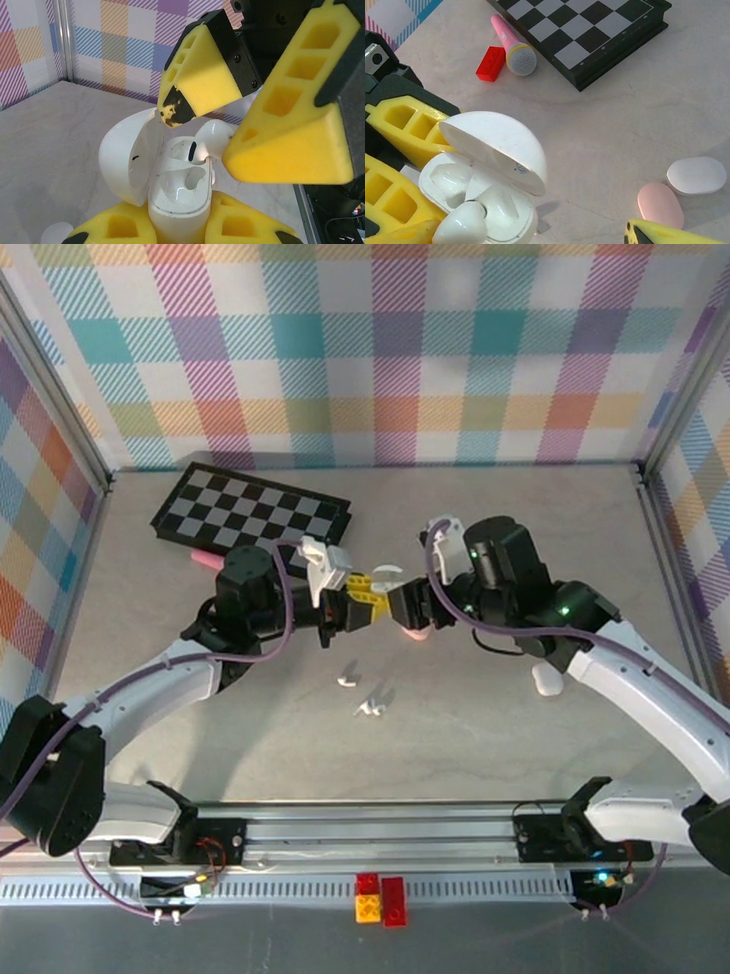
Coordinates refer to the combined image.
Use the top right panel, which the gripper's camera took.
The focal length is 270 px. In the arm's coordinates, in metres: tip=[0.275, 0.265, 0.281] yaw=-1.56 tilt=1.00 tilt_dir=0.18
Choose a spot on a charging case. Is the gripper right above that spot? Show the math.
Charging case: at (508, 224)
Spot straight below the gripper: (533, 233)
Error right in the picture ≈ -0.007 m
Error up in the picture ≈ 0.002 m
Picture right, in the arm's axes = (cos(yaw), sin(yaw)) = (cos(-1.56), sin(-1.56)) = (0.011, -1.000)
Picture up, in the arm's axes = (-sin(yaw), cos(yaw)) = (1.000, 0.011)
Move = error right × picture right + error up × picture up = -0.007 × (0.011, -1.000) + 0.002 × (1.000, 0.011) = (0.002, 0.007) m
Goal = tip + move = (0.275, 0.265) + (0.002, 0.007) = (0.277, 0.272) m
Length of the move = √(0.002² + 0.007²) = 0.007 m
Lined up (within 0.02 m)? 0.007 < 0.02, so yes
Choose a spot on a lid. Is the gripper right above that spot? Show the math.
Lid: at (494, 151)
Spot straight below the gripper: (533, 233)
Error right in the picture ≈ -0.009 m
Error up in the picture ≈ 0.024 m
Picture right, in the arm's axes = (cos(yaw), sin(yaw)) = (cos(-1.56), sin(-1.56)) = (0.011, -1.000)
Picture up, in the arm's axes = (-sin(yaw), cos(yaw)) = (1.000, 0.011)
Move = error right × picture right + error up × picture up = -0.009 × (0.011, -1.000) + 0.024 × (1.000, 0.011) = (0.024, 0.009) m
Goal = tip + move = (0.275, 0.265) + (0.024, 0.009) = (0.299, 0.274) m
Length of the move = √(0.024² + 0.009²) = 0.026 m
Lined up (within 0.02 m)? 0.026 ≥ 0.02, so no
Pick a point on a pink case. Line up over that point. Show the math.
Pink case: at (659, 205)
Spot straight below the gripper: (533, 233)
Error right in the picture ≈ 0.082 m
Error up in the picture ≈ 0.060 m
Picture right, in the arm's axes = (cos(yaw), sin(yaw)) = (cos(-1.56), sin(-1.56)) = (0.011, -1.000)
Picture up, in the arm's axes = (-sin(yaw), cos(yaw)) = (1.000, 0.011)
Move = error right × picture right + error up × picture up = 0.082 × (0.011, -1.000) + 0.060 × (1.000, 0.011) = (0.061, -0.081) m
Goal = tip + move = (0.275, 0.265) + (0.061, -0.081) = (0.336, 0.184) m
Length of the move = √(0.061² + (-0.081)²) = 0.101 m
Lined up to begin with (within 0.02 m)? 0.101 ≥ 0.02, so no
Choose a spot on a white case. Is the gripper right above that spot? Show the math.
White case: at (697, 174)
Spot straight below the gripper: (533, 233)
Error right in the picture ≈ 0.127 m
Error up in the picture ≈ 0.091 m
Picture right, in the arm's axes = (cos(yaw), sin(yaw)) = (cos(-1.56), sin(-1.56)) = (0.011, -1.000)
Picture up, in the arm's axes = (-sin(yaw), cos(yaw)) = (1.000, 0.011)
Move = error right × picture right + error up × picture up = 0.127 × (0.011, -1.000) + 0.091 × (1.000, 0.011) = (0.092, -0.126) m
Goal = tip + move = (0.275, 0.265) + (0.092, -0.126) = (0.367, 0.139) m
Length of the move = √(0.092² + (-0.126)²) = 0.156 m
Lined up (within 0.02 m)? 0.156 ≥ 0.02, so no
